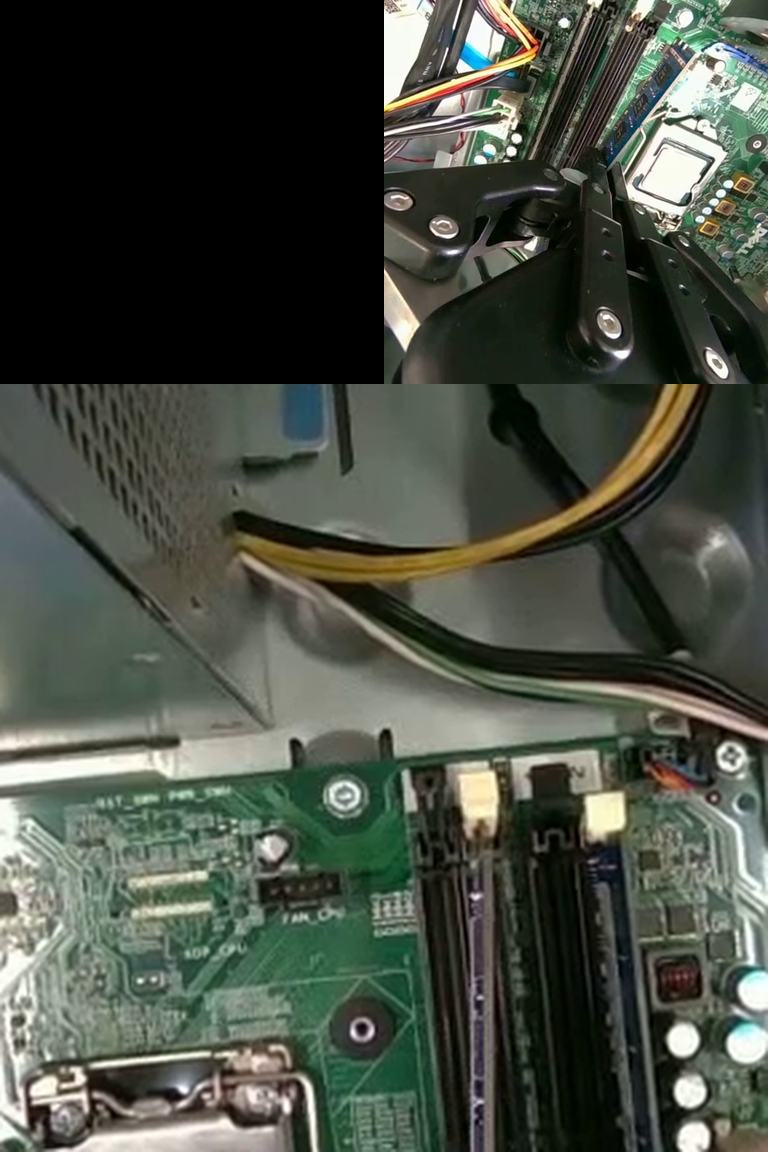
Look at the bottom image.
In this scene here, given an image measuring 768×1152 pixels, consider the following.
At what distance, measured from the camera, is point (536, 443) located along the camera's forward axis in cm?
21.3

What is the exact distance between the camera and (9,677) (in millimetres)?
138

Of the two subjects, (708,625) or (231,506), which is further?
(708,625)

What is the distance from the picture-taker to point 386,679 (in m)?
0.211

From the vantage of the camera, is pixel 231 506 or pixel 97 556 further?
pixel 231 506

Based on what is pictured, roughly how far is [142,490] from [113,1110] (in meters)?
0.123

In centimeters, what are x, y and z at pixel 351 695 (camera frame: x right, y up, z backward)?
(-0.6, 1.4, -21.1)

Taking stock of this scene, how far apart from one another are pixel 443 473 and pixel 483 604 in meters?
0.028

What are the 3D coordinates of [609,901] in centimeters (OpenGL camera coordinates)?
(3.8, -2.3, -17.8)

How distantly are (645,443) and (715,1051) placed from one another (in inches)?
4.15

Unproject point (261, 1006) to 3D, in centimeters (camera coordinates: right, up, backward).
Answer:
(-2.3, -4.4, -19.5)

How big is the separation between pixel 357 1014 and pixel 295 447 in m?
0.111

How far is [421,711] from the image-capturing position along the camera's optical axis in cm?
21.0

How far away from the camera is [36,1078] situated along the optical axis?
0.192m

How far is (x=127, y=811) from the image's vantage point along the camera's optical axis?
0.200 m

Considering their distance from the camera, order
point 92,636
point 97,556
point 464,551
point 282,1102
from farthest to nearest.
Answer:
point 282,1102 > point 464,551 > point 92,636 > point 97,556

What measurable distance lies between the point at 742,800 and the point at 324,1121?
0.099 metres

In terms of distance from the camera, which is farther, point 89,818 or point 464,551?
point 89,818

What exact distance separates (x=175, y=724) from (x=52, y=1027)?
0.061m

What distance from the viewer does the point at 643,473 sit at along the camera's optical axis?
15.7 centimetres

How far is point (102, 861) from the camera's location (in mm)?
199

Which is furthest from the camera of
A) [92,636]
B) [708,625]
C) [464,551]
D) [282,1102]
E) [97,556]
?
[708,625]

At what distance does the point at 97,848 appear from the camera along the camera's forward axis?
19.9 centimetres
